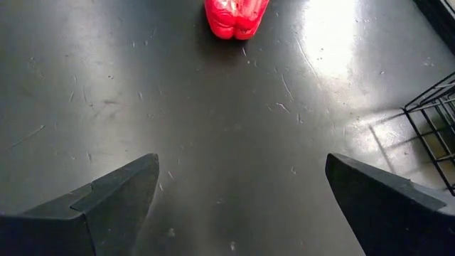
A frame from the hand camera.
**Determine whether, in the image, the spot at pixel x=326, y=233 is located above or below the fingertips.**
below

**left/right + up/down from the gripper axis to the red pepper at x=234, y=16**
left by 3 mm; up by 76 mm

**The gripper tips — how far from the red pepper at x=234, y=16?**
143 mm

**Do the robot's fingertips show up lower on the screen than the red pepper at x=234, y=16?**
yes

